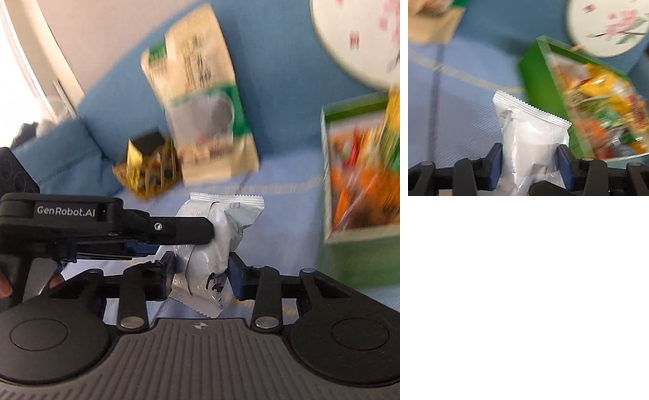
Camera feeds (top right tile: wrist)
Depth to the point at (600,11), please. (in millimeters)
368 millimeters.
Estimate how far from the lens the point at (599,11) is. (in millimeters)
366 millimeters.
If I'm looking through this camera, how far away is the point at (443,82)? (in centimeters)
24.4 centimeters.
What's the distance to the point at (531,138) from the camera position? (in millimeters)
139 millimeters.
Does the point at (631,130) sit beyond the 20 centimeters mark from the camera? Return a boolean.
True
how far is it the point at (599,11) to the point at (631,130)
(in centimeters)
22.8 centimeters.
